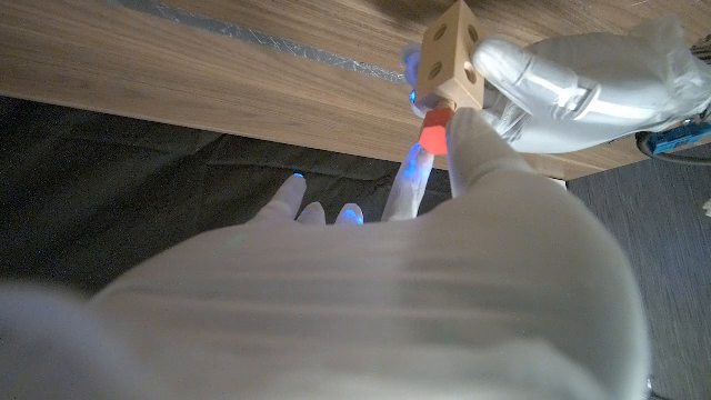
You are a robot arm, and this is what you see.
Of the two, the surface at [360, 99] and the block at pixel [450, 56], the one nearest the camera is the block at pixel [450, 56].
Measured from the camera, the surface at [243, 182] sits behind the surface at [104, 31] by 22.0 cm.
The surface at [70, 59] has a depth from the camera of 31.6 cm.
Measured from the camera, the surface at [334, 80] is 36.0 cm away.
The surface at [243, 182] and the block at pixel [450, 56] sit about 45.2 cm from each other.
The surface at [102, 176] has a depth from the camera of 42.2 cm.
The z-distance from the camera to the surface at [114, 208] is 42.3 cm.
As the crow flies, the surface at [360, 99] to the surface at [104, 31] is 31.5 cm.
